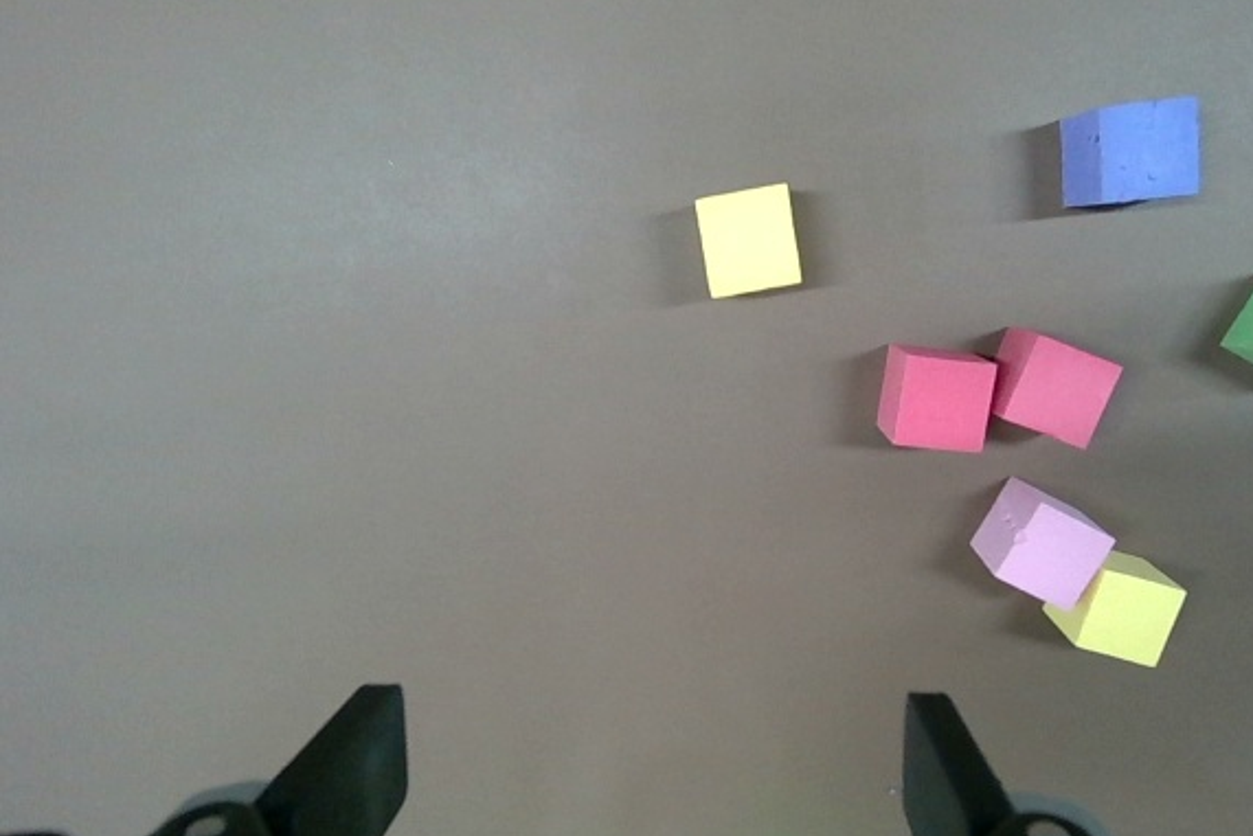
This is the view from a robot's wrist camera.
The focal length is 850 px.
If a robot that mixes up left and right were told to grab the one on the right in this view, which of the yellow block at column 749, row 224 or the red-pink block at column 938, row 393 would it grab?
the yellow block
Moving your eyes upward from the bottom of the picture, which do you hit first: the pale pink block at column 1036, row 543 or the red-pink block at column 938, row 393?
the pale pink block
A vertical partition drawn in the image halfway between the red-pink block at column 938, row 393 and the yellow block at column 749, row 224 splits the picture in two. Which part holds the yellow block at column 749, row 224: right or left?
left
